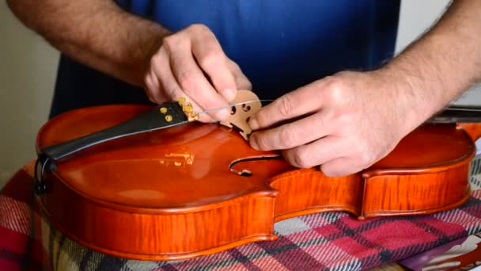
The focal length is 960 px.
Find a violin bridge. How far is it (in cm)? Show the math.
Pixel: (243, 112)
Opposite edges: (239, 132), (249, 91)
Size in the image = √((249 - 239)² + (132 - 91)²) = 42 px
Actual size ≈ 3.3 cm
Distance = focal length × actual size / size in the image = 960 × 3.3 / 42 = 75.4 cm
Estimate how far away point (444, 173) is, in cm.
72.2
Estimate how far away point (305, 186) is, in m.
0.710
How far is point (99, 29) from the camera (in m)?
0.844
